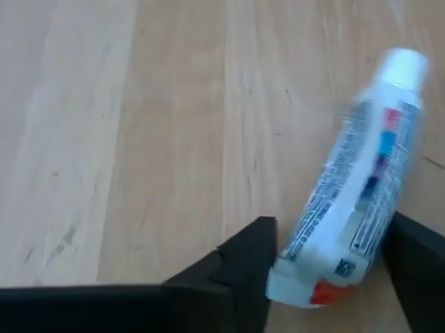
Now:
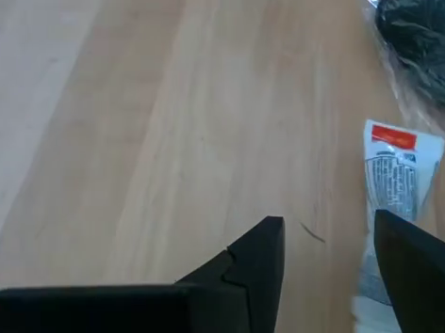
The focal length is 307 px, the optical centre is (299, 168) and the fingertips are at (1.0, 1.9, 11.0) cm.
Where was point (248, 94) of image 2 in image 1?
[321, 35]
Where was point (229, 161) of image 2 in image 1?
[322, 107]
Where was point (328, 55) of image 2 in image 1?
out of view
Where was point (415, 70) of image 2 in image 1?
out of view
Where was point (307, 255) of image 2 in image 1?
[441, 187]
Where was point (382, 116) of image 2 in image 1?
out of view
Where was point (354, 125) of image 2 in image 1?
out of view
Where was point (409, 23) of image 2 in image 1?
out of view
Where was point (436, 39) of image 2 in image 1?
out of view
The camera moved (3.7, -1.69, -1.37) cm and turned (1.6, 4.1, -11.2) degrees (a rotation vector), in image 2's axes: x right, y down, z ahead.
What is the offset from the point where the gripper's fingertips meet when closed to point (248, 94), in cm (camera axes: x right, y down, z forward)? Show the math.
In image 1: (321, 35)
Lens distortion: small
With the camera's turn undone = (321, 35) rotated by (-1.6, -4.1, 11.2) degrees = (323, 50)
Parallax in x = 323 − 248 = 75 px
Pixels from centre = 323 − 299 = 24 px
Depth = (focal length × move right − pixels from centre × move ahead) ÷ parallax = (307 × 3.7 − 24 × (-1.37)) ÷ 75 = (1135.9 − (-32.88)) ÷ 75 = 1168.78 ÷ 75 = 15.6 cm
Right of the camera = (x − centre x) × depth ÷ focal length = (248 − 299) × 15.6 ÷ 307 = -2.6 cm
Down from the camera = (y − centre y) × depth ÷ focal length = (94 − 168) × 15.6 ÷ 307 = -3.8 cm
Offset = (right, down, depth) − fingertips = (-2.6, -3.8, 15.6) − (1.0, 1.9, 11.0) = (-3.6, -5.7, 4.6) cm
Is that point where the fingertips would close? no
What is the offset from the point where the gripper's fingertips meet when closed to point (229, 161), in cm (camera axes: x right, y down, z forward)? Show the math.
In image 1: (322, 107)
Lens distortion: small
With the camera's turn undone = (322, 107) rotated by (-1.6, -4.1, 11.2) degrees = (311, 119)
Parallax in x = 311 − 229 = 82 px
Pixels from centre = 311 − 299 = 12 px
Depth = (focal length × move right − pixels from centre × move ahead) ÷ parallax = (307 × 3.7 − 12 × (-1.37)) ÷ 82 = (1135.9 − (-16.44)) ÷ 82 = 1152.34 ÷ 82 = 14.1 cm
Right of the camera = (x − centre x) × depth ÷ focal length = (229 − 299) × 14.1 ÷ 307 = -3.2 cm
Down from the camera = (y − centre y) × depth ÷ focal length = (161 − 168) × 14.1 ÷ 307 = -0.3 cm
Offset = (right, down, depth) − fingertips = (-3.2, -0.3, 14.1) − (1.0, 1.9, 11.0) = (-4.2, -2.2, 3.1) cm
Is that point where the fingertips would close? no
